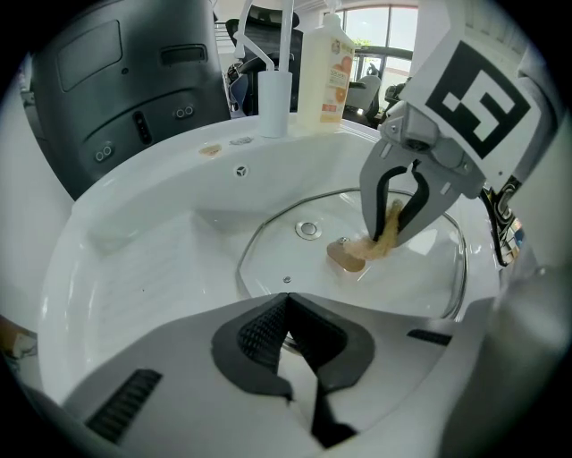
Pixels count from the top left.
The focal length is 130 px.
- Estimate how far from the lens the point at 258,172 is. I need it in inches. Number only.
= 9.0
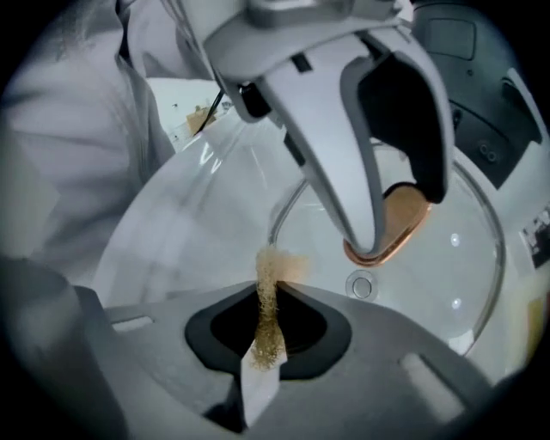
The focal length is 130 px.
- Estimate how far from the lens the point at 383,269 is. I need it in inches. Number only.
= 7.3
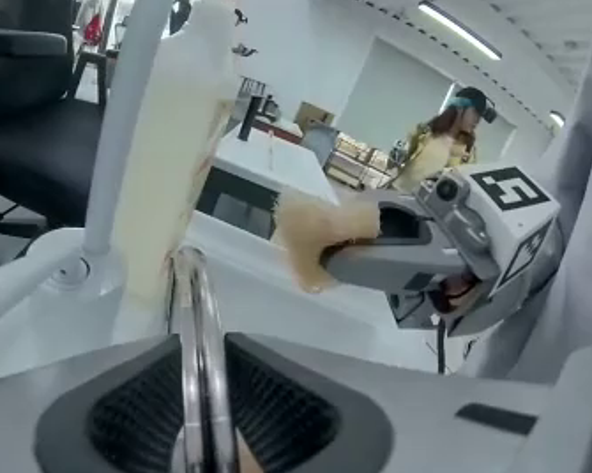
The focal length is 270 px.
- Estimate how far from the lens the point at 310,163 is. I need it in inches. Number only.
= 43.6
